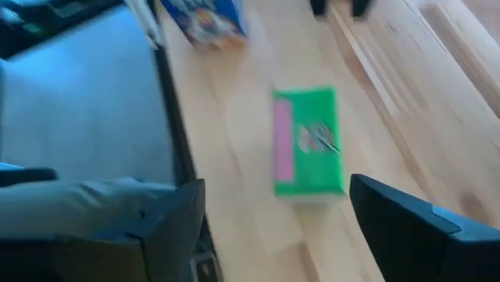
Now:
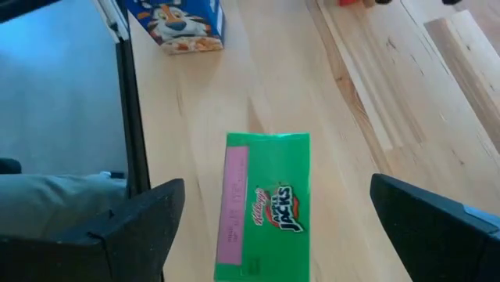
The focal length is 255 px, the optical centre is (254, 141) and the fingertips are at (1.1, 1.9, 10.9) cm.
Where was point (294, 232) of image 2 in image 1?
[332, 154]
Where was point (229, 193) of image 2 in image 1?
[281, 134]
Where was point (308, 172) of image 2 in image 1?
[337, 114]
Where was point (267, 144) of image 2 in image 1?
[305, 96]
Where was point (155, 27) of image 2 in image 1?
[191, 29]
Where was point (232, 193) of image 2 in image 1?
[283, 133]
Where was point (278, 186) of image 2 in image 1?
[316, 124]
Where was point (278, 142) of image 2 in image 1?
[313, 94]
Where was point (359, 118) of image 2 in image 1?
[370, 93]
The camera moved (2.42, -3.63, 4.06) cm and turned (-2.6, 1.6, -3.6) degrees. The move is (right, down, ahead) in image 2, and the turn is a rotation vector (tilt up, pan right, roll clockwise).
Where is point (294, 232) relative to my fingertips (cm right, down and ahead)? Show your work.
In image 1: (332, 154)
Lens distortion: small
Without the rotation = (332, 154) rotated by (2.6, -1.6, 3.6) degrees = (324, 147)
Disparity in y = 147 - 232 = -85 px
Pixels from centre = 147 - 141 = 6 px
Depth = (focal length * move down - pixels from centre * move ahead) / disparity = (255 * (-3.63) - 6 * 4.06) / (-85) = (-925.65 - 24.36) / (-85) = -950.01 / (-85) = 11.2 cm
Right of the camera = (x - centre x) * depth / focal length = (294 - 254) * 11.2 / 255 = 1.8 cm
Down from the camera = (y - centre y) * depth / focal length = (232 - 141) * 11.2 / 255 = 4.0 cm
From the fingertips = (right, down, depth) - fingertips = (1.8, 4.0, 11.2) - (1.1, 1.9, 10.9) = (0.7, 2.1, 0.3) cm
Would closing now pinch that exact spot? no
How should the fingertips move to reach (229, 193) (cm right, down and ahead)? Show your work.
In image 1: (281, 134)
Lens distortion: small
Without the rotation = (281, 134) rotated by (2.6, -1.6, 3.6) degrees = (275, 124)
Disparity in y = 124 - 193 = -69 px
Pixels from centre = 124 - 141 = -17 px
Depth = (focal length * move down - pixels from centre * move ahead) / disparity = (255 * (-3.63) - (-17) * 4.06) / (-69) = (-925.65 - (-69.02)) / (-69) = -856.63 / (-69) = 12.4 cm
Right of the camera = (x - centre x) * depth / focal length = (229 - 254) * 12.4 / 255 = -1.2 cm
Down from the camera = (y - centre y) * depth / focal length = (193 - 141) * 12.4 / 255 = 2.5 cm
From the fingertips = (right, down, depth) - fingertips = (-1.2, 2.5, 12.4) - (1.1, 1.9, 10.9) = (-2.3, 0.6, 1.5) cm
Would closing now pinch that exact spot? maybe
